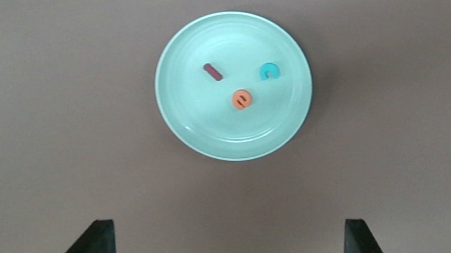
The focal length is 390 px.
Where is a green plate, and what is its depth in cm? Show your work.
Location: (240, 42)
Endpoints: (155, 86), (311, 86)
Apparent size = 311 - 155 = 156 px
Actual size ≈ 19.7 cm
Depth = focal length × actual size / apparent size = 390 × 19.7 / 156 = 49.2 cm
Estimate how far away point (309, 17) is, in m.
0.49
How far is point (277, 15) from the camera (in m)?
0.49
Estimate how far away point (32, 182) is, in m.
0.55
